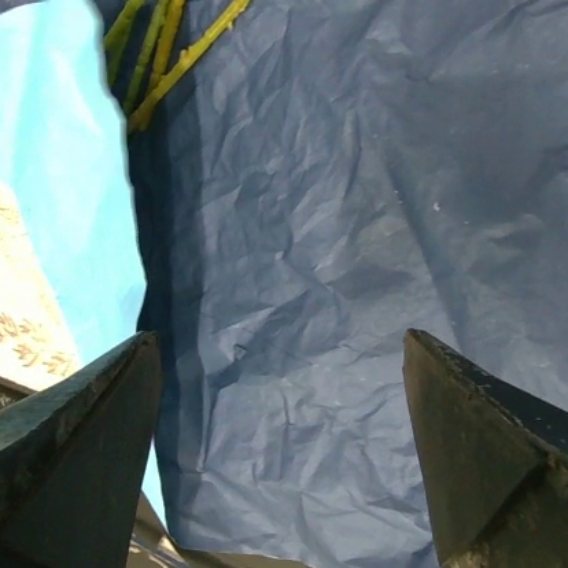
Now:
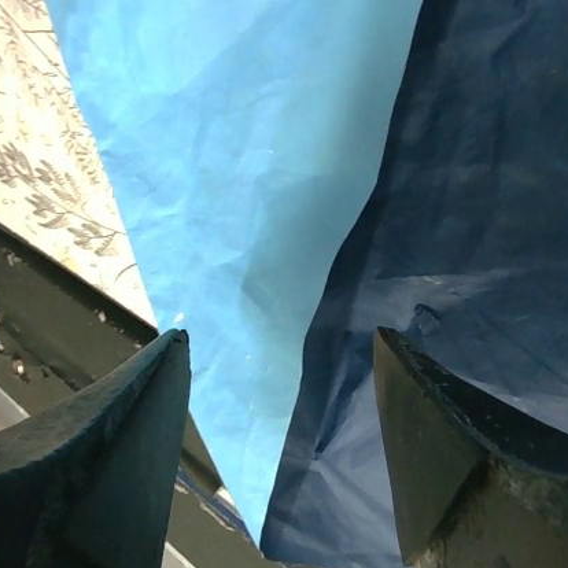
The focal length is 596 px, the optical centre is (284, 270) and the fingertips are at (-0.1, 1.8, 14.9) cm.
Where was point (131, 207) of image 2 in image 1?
[74, 327]
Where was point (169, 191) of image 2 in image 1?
[87, 312]
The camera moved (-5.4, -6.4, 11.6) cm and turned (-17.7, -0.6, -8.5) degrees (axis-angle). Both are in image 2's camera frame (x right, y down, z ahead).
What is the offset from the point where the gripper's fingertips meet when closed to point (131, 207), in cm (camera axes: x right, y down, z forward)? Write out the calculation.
Match in image 1: (74, 327)
Lens distortion: small
Corrected for the turn = (74, 327) rotated by (17.7, 0.6, 8.5) degrees = (83, 109)
Disparity in y = 109 - 207 = -98 px
Pixels from centre = 109 - 270 = -161 px
Depth = (focal length * move down - pixels from centre * move ahead) / disparity = (596 * (-6.4) - (-161) * 11.6) / (-98) = (-3814.4 - (-1867.6)) / (-98) = -1946.8 / (-98) = 19.9 cm
Right of the camera = (x - centre x) * depth / focal length = (131 - 284) * 19.9 / 596 = -5.1 cm
Down from the camera = (y - centre y) * depth / focal length = (207 - 270) * 19.9 / 596 = -2.1 cm
Offset = (right, down, depth) - fingertips = (-5.1, -2.1, 19.9) - (-0.1, 1.8, 14.9) = (-5.0, -3.9, 5.0) cm
Would closing now pinch that exact spot? no
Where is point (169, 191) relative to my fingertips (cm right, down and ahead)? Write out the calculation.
Match in image 1: (87, 312)
Lens distortion: small
Corrected for the turn = (87, 312) rotated by (17.7, 0.6, 8.5) degrees = (97, 95)
Disparity in y = 95 - 191 = -96 px
Pixels from centre = 95 - 270 = -175 px
Depth = (focal length * move down - pixels from centre * move ahead) / disparity = (596 * (-6.4) - (-175) * 11.6) / (-96) = (-3814.4 - (-2030)) / (-96) = -1784.4 / (-96) = 18.6 cm
Right of the camera = (x - centre x) * depth / focal length = (169 - 284) * 18.6 / 596 = -3.6 cm
Down from the camera = (y - centre y) * depth / focal length = (191 - 270) * 18.6 / 596 = -2.5 cm
Offset = (right, down, depth) - fingertips = (-3.6, -2.5, 18.6) - (-0.1, 1.8, 14.9) = (-3.5, -4.3, 3.7) cm
Would closing now pinch that exact spot? no
